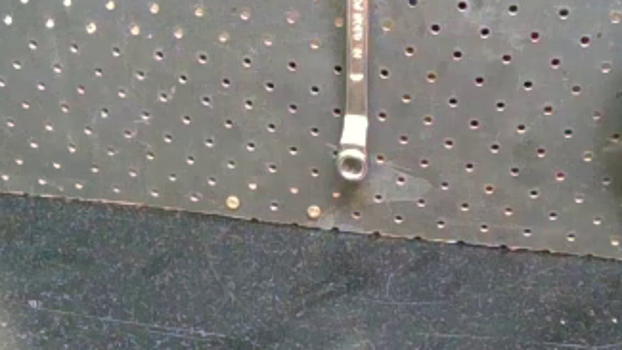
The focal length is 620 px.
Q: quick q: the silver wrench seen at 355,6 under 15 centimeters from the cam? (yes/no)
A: no
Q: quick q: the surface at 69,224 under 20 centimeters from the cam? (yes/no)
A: no
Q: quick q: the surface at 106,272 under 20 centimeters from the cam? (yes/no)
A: no
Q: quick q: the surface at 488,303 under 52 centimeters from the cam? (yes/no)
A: yes
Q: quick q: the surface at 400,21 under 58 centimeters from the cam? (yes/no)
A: yes
